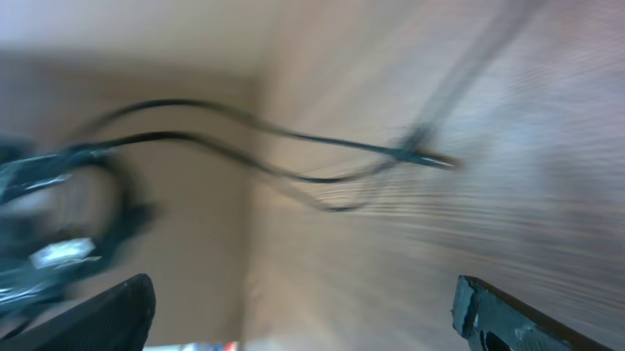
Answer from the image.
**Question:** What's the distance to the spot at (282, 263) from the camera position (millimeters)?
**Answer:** Close to 518 millimeters.

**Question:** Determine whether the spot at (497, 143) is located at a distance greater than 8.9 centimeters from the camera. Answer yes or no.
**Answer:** yes

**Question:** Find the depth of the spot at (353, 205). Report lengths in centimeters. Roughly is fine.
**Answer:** Somewhere near 29 centimeters.

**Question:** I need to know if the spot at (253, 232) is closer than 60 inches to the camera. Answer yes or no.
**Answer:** yes

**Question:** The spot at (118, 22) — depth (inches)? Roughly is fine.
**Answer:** Approximately 27 inches.

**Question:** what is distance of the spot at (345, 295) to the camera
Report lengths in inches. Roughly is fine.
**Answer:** Depth: 12 inches.

